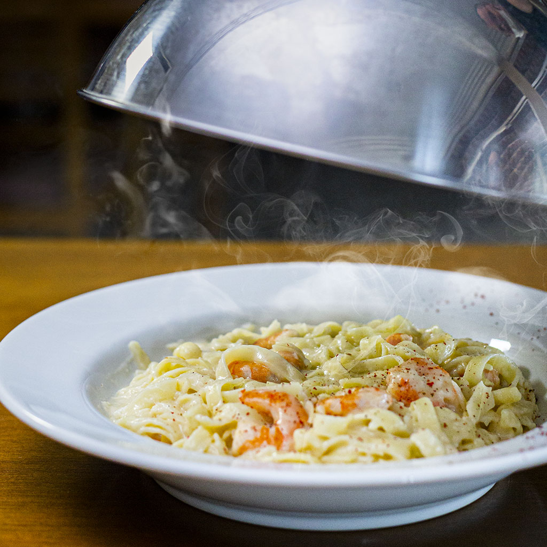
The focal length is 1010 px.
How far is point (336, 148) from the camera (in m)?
0.421
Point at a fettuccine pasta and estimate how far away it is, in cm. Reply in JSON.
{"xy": [327, 395], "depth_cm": 47.2}
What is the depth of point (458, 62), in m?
0.422
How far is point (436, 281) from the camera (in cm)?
65.1
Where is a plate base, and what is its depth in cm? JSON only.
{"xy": [326, 518], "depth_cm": 39.4}
